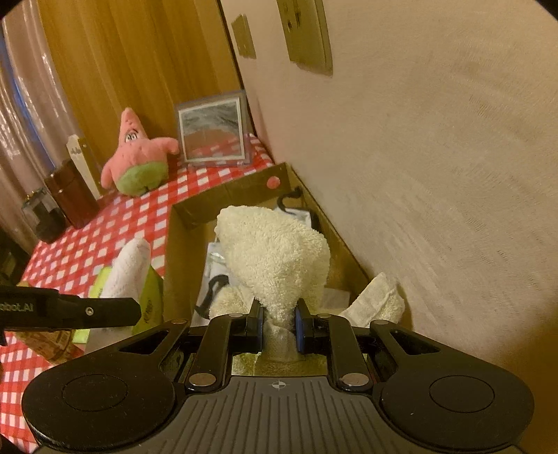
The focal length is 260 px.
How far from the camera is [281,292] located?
0.429ft

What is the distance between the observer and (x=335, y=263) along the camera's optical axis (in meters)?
0.336

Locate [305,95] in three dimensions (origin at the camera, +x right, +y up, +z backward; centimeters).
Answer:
(2.7, 14.8, -23.5)

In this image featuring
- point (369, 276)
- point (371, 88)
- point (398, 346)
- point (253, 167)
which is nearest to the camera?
point (398, 346)

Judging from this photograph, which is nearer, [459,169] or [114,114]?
[459,169]

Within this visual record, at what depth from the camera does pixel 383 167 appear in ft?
0.501

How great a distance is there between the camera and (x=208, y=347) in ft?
0.248

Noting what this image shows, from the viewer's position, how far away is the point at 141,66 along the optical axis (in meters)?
0.529

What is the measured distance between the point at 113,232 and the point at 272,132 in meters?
0.441

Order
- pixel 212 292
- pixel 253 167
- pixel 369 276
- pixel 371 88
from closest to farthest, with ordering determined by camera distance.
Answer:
1. pixel 371 88
2. pixel 369 276
3. pixel 212 292
4. pixel 253 167

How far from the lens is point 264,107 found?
49.0 centimetres

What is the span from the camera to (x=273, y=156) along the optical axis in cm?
59.7

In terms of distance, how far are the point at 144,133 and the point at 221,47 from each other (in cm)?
32.4

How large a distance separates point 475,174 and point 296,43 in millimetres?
189

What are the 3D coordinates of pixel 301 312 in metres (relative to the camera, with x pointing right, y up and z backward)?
(0.010, -0.032, -0.114)

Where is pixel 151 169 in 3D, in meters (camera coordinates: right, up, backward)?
(-0.324, 0.182, -0.597)

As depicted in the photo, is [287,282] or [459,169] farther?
[287,282]

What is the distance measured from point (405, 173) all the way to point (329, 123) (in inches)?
4.11

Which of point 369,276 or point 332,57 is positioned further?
point 369,276

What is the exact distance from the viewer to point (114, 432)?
0.117 ft

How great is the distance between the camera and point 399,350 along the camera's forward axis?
0.235 feet

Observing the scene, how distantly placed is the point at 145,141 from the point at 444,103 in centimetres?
68.9

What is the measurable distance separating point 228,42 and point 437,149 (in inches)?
28.17
